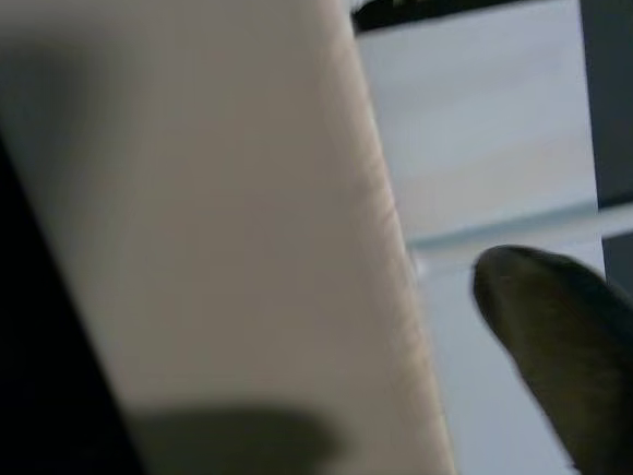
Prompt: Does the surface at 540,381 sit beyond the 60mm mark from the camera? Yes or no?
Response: yes

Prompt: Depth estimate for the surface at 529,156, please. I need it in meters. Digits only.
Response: 0.507

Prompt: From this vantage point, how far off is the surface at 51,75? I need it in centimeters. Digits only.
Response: 7.2

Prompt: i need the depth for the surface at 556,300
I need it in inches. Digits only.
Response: 2.8

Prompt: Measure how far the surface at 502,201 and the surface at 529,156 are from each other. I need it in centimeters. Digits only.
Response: 5.8

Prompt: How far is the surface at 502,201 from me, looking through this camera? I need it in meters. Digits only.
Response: 0.523

